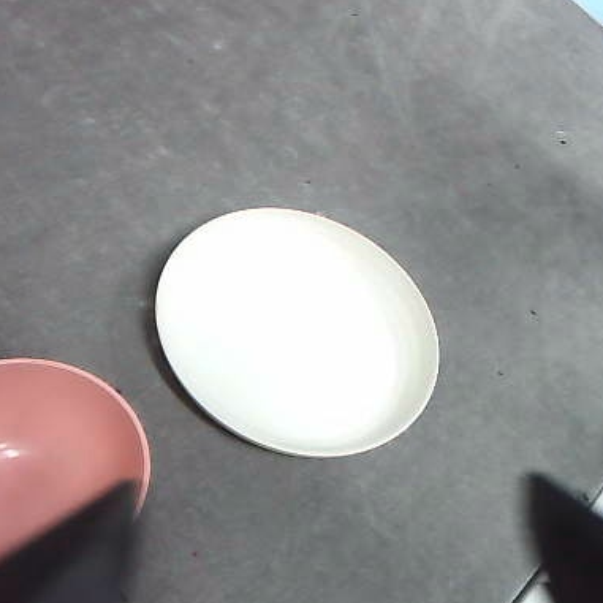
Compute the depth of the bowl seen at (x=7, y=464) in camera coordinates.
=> about 15.6 inches
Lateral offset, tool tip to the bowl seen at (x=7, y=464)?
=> left by 7.1 inches
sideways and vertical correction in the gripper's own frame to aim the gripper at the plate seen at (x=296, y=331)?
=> left by 1.1 inches, down by 4.4 inches
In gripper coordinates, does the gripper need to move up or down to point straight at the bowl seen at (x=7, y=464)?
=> down
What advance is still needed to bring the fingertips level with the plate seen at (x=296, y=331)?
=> about 14.6 inches
